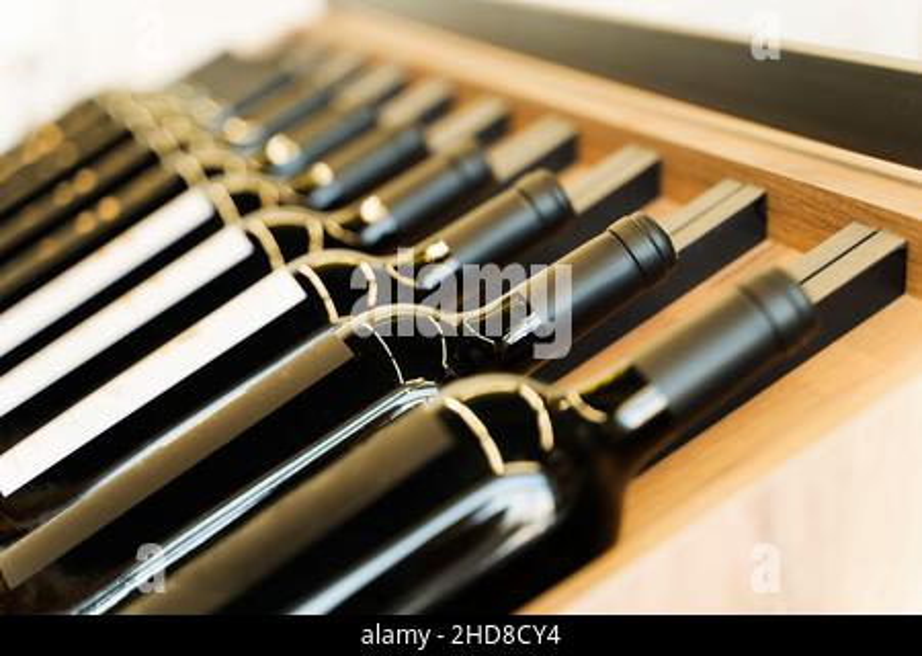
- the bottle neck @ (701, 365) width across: 2.7 cm
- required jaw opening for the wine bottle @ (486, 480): 6.8 cm
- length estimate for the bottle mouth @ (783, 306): 2.5 cm
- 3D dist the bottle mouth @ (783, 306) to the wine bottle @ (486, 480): 10.8 cm
